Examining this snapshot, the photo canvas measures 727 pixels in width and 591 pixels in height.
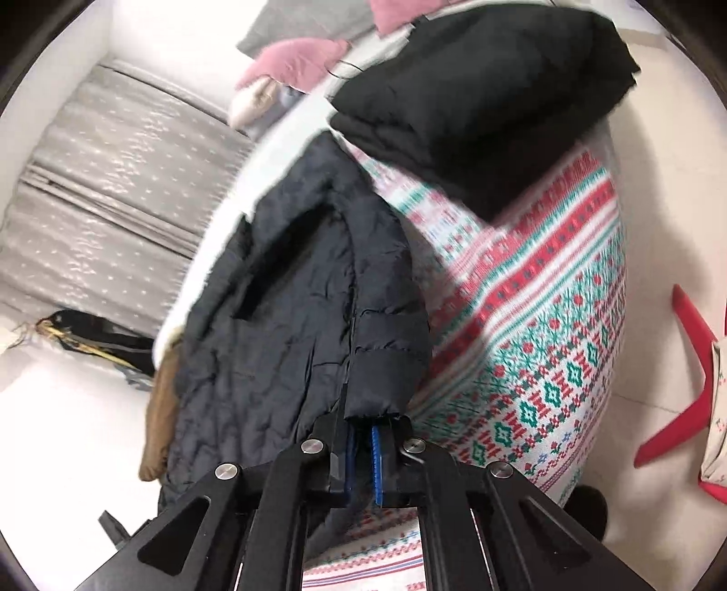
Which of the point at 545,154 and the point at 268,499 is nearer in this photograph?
the point at 268,499

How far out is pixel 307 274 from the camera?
28.0cm

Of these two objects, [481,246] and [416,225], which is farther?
[416,225]

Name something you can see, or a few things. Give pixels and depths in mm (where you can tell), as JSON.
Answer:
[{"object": "red chair", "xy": [707, 394]}, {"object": "folded black garment", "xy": [490, 91]}, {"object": "jacket", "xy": [281, 318], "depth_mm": 287}]

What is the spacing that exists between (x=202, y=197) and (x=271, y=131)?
113.8 cm

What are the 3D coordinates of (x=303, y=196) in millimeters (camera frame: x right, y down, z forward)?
(-87, -174, 365)

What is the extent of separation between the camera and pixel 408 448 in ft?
0.258

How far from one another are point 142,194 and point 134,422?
1727mm

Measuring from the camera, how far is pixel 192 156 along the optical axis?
1744 mm

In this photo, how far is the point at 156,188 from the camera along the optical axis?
1.616 meters

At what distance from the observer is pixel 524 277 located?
151 mm

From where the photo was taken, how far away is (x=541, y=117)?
0.124 metres

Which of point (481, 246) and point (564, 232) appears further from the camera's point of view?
point (481, 246)

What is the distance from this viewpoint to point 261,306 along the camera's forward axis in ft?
1.103

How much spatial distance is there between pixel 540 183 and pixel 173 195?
248.5 centimetres

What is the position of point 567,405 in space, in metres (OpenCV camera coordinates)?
(0.106, 0.045, 0.114)

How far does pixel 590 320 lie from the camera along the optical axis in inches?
4.67

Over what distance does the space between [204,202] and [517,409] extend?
2.514 metres
